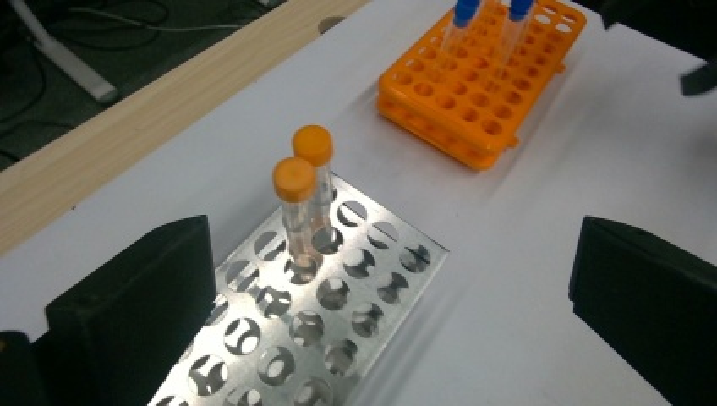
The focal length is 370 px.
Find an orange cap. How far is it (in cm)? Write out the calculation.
Position in the image: (311, 144)
Edge pixels: (293, 146), (332, 146)
Size in pixels = 332 − 293 = 39 px
True size ≈ 2.0 cm
Distance = focal length × true size / size in pixels = 370 × 2.0 / 39 = 19.0 cm
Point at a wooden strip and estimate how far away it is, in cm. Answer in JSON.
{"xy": [66, 171], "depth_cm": 33.6}
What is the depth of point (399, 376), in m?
0.25
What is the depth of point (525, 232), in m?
0.32
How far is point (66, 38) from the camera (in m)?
1.33
